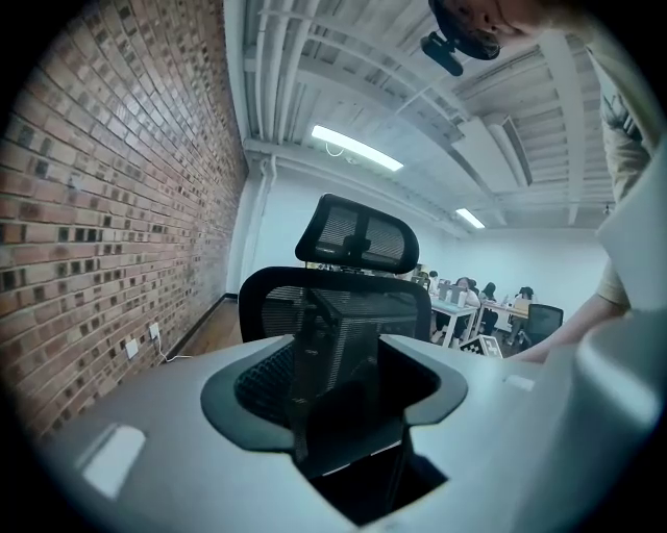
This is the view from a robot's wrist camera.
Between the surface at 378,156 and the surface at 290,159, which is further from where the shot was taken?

the surface at 290,159

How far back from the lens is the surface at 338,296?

34 cm

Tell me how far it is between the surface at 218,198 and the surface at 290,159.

119 cm

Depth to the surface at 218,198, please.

148 cm

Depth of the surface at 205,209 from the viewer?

126 cm

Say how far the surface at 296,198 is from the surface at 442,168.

258 cm

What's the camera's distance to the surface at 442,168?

214 cm

